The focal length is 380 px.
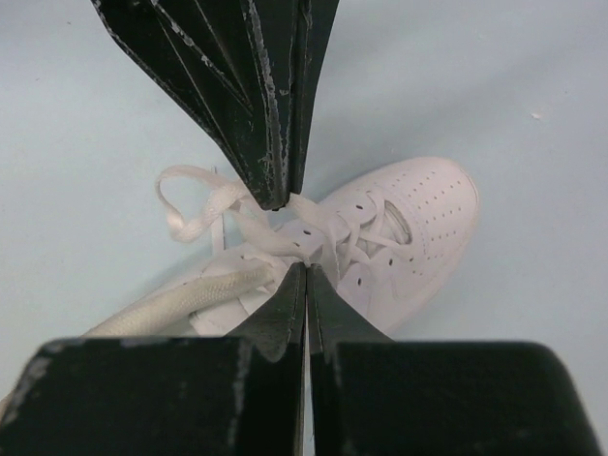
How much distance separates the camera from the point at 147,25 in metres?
0.116

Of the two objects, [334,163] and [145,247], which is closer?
[145,247]

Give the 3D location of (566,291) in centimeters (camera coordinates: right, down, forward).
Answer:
(20.5, 5.0, 28.9)

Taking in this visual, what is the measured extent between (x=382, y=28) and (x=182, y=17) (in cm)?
28.5

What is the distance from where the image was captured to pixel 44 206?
26.7cm

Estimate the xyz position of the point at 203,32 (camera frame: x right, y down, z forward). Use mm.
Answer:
(-28, -54, 105)

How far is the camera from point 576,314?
28.6 cm

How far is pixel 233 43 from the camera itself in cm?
10.3

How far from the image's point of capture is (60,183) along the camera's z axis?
272mm

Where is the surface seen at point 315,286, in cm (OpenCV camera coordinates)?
(0.3, 1.8, 11.7)

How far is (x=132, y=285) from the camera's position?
0.259 meters

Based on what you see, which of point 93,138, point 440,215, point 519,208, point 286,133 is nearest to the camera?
point 286,133

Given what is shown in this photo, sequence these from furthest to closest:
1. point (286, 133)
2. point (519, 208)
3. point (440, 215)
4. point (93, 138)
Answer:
1. point (519, 208)
2. point (93, 138)
3. point (440, 215)
4. point (286, 133)

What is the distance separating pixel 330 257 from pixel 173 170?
15.9cm

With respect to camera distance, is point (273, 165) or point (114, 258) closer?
point (273, 165)

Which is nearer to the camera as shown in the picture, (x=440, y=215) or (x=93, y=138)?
(x=440, y=215)

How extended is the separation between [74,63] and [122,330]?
244mm

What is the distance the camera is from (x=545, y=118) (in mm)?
330

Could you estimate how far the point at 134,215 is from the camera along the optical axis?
271mm

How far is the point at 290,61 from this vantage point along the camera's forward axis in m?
0.100

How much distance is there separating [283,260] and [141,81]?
0.737 feet

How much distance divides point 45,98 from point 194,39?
254 millimetres

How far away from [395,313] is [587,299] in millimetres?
178
